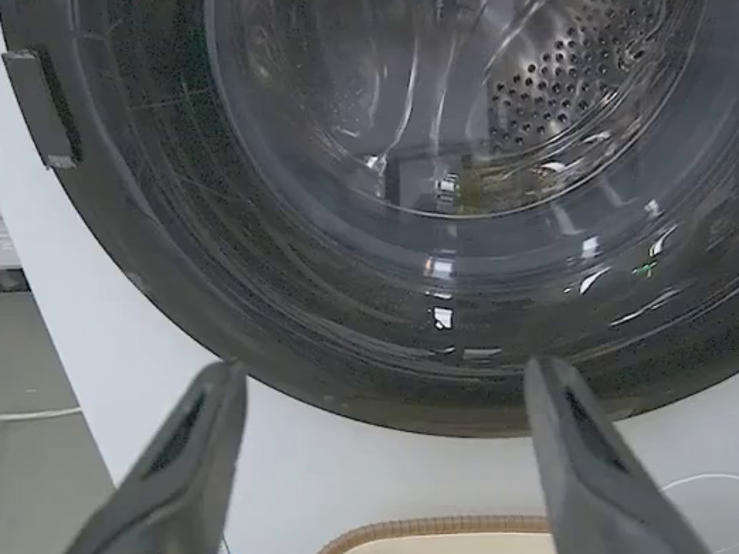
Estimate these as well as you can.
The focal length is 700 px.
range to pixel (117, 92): 38.5 cm
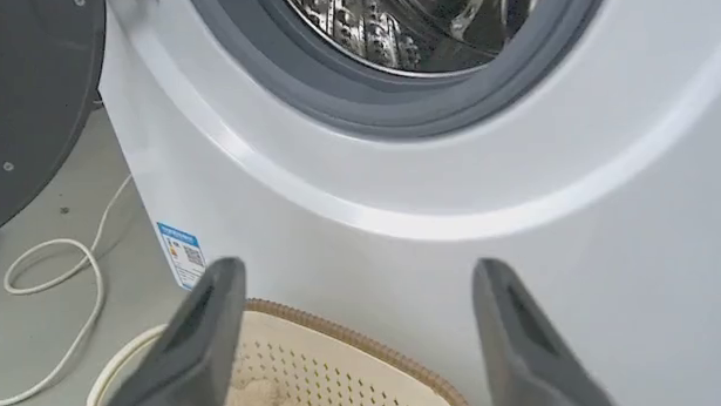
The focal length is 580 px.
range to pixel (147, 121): 57.2 cm
